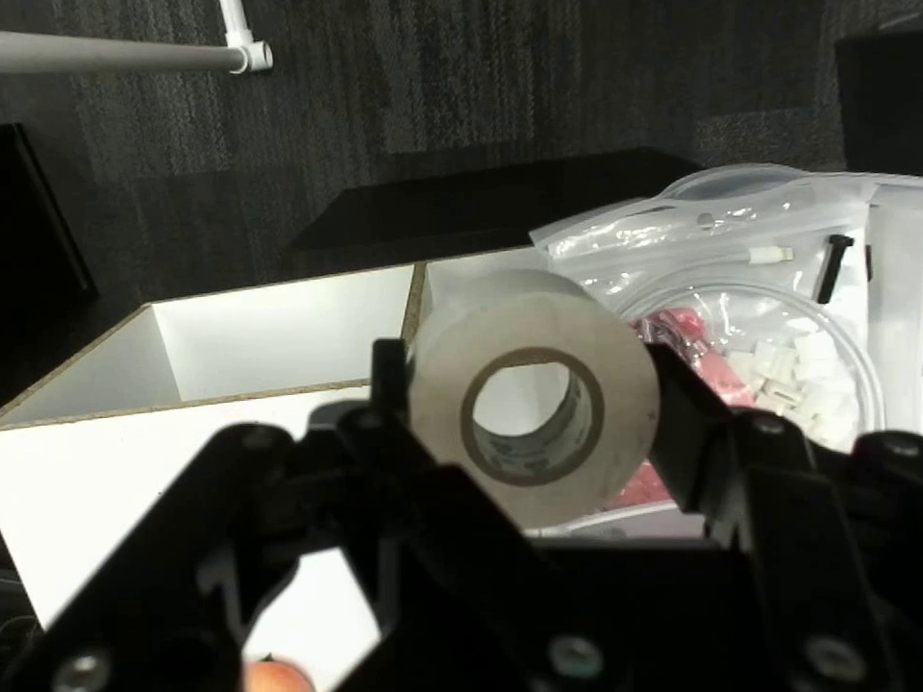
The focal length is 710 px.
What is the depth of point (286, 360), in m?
0.759
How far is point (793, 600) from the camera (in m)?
0.074
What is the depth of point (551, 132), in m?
1.114
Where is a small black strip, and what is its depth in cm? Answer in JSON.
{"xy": [835, 269], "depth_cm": 32.4}
